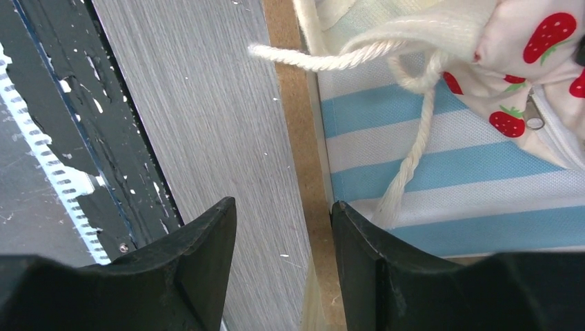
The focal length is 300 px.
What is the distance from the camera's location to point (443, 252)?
166 millimetres

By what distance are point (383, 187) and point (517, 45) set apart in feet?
0.288

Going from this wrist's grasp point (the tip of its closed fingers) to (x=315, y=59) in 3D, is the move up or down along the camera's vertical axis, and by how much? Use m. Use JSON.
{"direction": "up", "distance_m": 0.058}

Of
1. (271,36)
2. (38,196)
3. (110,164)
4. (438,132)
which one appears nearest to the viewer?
(271,36)

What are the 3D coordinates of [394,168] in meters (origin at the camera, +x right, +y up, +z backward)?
(0.057, 0.000, -0.159)

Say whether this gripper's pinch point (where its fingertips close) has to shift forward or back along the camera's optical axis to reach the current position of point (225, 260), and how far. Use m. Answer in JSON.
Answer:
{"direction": "back", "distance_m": 0.029}

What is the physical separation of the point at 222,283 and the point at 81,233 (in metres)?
0.305

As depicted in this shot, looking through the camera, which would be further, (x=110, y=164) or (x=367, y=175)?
(x=110, y=164)

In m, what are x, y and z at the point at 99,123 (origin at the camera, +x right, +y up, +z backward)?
(-0.179, 0.044, -0.280)

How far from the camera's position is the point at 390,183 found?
161 mm

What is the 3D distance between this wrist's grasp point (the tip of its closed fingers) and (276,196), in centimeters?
13.5

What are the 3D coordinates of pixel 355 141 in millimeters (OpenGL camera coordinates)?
(35, 15, -156)

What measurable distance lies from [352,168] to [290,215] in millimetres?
139

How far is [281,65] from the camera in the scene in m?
0.119

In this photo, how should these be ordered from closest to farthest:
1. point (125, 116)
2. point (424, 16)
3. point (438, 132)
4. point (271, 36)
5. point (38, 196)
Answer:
point (424, 16) → point (271, 36) → point (438, 132) → point (125, 116) → point (38, 196)

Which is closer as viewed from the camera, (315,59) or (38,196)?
(315,59)

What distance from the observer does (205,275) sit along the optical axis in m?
0.091

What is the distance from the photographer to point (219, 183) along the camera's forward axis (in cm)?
28.7

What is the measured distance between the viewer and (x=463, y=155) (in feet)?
0.500

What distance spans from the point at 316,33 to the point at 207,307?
104mm

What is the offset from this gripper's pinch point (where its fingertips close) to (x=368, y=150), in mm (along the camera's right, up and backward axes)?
(45, 28, -8)

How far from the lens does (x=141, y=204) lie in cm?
31.0

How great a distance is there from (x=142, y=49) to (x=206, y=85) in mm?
61

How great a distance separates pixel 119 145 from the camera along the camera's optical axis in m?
0.287

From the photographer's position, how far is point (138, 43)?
24.7 centimetres

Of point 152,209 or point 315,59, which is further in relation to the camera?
point 152,209

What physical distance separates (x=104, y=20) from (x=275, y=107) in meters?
0.158
